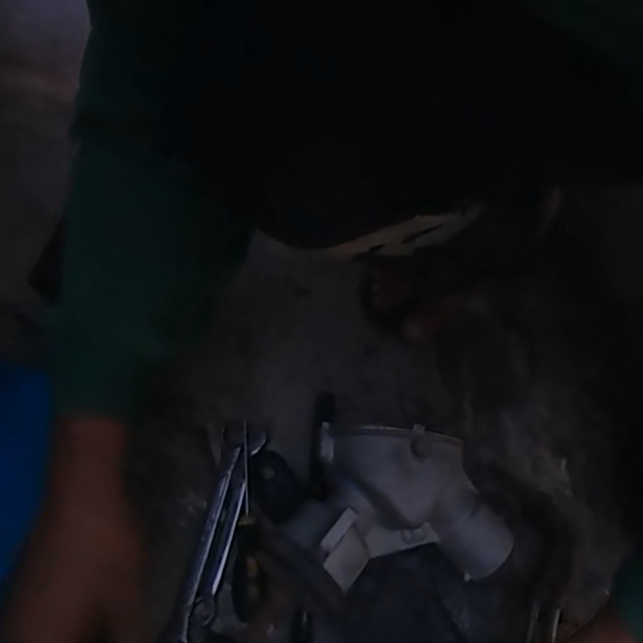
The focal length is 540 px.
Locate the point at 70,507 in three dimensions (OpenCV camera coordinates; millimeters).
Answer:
(-151, 112, 324)

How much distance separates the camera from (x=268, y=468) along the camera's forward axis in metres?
0.484

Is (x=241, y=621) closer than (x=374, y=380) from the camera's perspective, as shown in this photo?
Yes

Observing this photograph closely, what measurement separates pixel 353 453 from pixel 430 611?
0.151 metres

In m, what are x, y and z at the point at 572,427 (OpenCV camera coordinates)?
(0.236, 0.099, 0.510)

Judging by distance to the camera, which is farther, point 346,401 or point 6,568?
point 346,401

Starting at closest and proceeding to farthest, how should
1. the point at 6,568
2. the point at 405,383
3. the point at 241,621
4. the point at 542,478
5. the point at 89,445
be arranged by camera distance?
1. the point at 89,445
2. the point at 6,568
3. the point at 241,621
4. the point at 542,478
5. the point at 405,383

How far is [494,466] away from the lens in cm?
49.0

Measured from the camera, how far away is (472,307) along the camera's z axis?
56.1cm

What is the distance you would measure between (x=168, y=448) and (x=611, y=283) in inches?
18.35

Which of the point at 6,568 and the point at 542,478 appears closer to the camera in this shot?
the point at 6,568

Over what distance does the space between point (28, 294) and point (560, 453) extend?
1.874 ft

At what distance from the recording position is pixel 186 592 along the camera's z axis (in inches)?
16.86

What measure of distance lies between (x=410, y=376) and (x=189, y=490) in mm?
232

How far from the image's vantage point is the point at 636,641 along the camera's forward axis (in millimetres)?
281

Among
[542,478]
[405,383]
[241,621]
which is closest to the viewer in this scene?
[241,621]

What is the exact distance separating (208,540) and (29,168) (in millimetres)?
843

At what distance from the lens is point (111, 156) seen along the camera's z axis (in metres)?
0.333

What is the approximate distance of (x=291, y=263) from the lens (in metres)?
0.612

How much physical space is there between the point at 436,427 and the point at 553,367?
13.9 cm

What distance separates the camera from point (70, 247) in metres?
0.357

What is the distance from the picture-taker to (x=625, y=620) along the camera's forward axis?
289 mm

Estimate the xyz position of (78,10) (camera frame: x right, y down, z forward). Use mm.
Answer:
(-514, -658, 1167)
